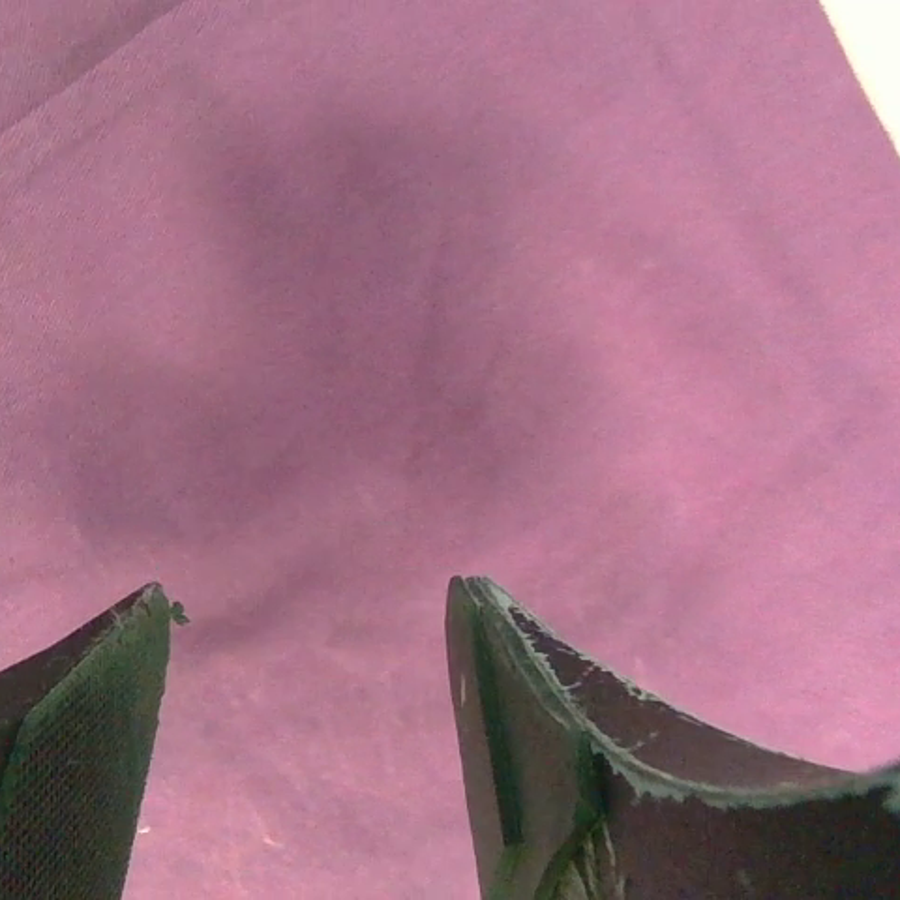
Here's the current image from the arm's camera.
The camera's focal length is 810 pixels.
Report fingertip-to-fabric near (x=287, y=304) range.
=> Around 5.9 cm.
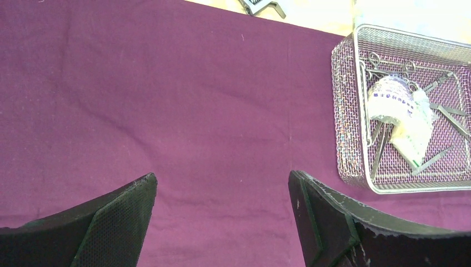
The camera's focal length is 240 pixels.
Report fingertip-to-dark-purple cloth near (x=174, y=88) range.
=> Around 21.3 cm.
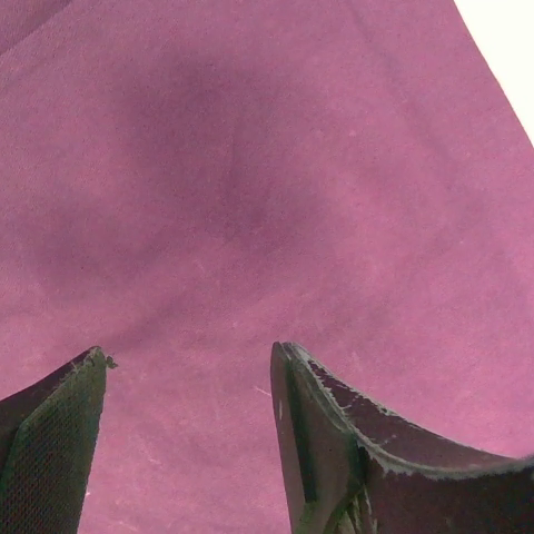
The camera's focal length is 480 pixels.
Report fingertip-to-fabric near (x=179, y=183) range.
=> Around 6.6 cm.
